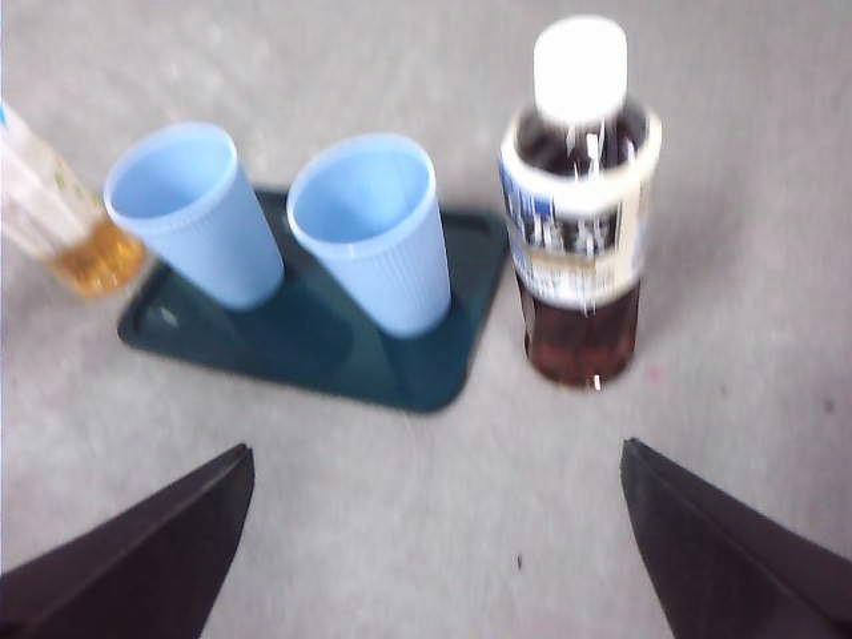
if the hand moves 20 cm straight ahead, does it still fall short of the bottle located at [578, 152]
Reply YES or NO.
NO
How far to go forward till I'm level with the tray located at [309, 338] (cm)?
27.2
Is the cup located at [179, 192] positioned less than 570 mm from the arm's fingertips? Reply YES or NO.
YES
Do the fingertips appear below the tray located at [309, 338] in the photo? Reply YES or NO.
YES
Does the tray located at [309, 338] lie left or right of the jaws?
left
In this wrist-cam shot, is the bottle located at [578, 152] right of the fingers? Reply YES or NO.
YES
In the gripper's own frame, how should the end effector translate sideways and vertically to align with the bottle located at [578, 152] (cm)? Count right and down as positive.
(5.0, -5.0)
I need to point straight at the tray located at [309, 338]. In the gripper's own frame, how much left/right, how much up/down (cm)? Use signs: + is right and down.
(-8.7, 8.9)
